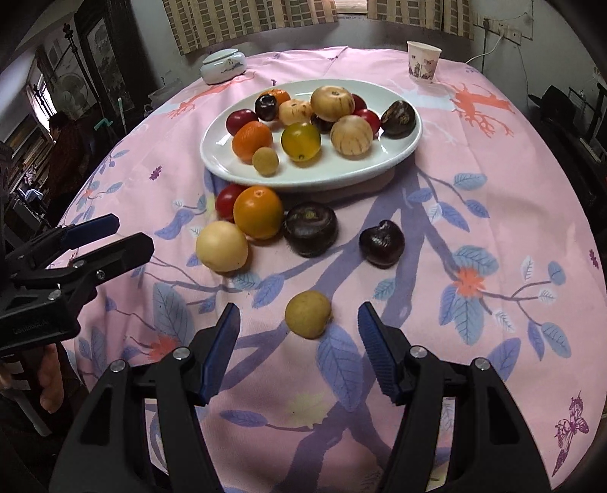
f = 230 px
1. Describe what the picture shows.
Two black gripper jaws are on either side of a small round yellowish-brown item on a table, with more round items and a full white oval plate behind it and another black gripper at the left.
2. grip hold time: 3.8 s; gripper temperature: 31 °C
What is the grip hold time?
3.8 s
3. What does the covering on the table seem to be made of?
It looks like printed fabric.
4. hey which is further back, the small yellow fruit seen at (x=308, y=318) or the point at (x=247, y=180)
The point at (x=247, y=180).
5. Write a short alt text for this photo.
A black gripper reaches over a patterned pink tablecloth with assorted fruit-like items on and around a white plate.
